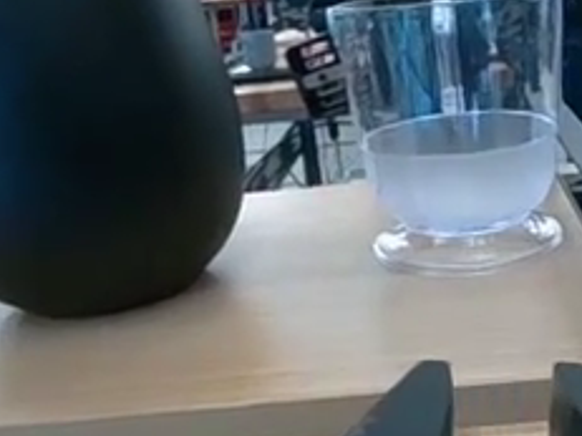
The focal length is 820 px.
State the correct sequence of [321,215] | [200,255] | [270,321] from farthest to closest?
[321,215]
[200,255]
[270,321]

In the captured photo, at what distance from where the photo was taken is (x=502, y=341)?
0.681ft

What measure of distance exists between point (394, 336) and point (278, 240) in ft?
0.341

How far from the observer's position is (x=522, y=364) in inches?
7.68

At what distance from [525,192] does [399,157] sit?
43 mm

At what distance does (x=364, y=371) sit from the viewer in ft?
0.675

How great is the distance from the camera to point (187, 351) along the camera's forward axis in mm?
236

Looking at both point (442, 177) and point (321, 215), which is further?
point (321, 215)

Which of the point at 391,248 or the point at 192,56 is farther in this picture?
the point at 391,248

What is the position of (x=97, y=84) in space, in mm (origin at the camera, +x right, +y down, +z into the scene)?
(-52, -37, 241)

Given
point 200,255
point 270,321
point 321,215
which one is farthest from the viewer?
point 321,215

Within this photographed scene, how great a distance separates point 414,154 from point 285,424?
102 millimetres

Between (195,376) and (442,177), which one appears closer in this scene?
(195,376)

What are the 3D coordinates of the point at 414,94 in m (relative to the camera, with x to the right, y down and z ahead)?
(0.039, -0.038, 0.255)

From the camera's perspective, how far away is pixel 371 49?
0.849 ft

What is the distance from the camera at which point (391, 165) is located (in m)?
0.267

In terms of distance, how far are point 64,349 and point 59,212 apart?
40mm

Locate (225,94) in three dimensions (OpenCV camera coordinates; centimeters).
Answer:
(-2.0, -4.0, 27.6)

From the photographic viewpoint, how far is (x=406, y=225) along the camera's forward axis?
277 millimetres

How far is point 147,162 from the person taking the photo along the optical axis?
0.824 feet

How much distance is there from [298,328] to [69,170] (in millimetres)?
78

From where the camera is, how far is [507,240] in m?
0.272

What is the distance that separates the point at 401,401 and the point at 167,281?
0.187m
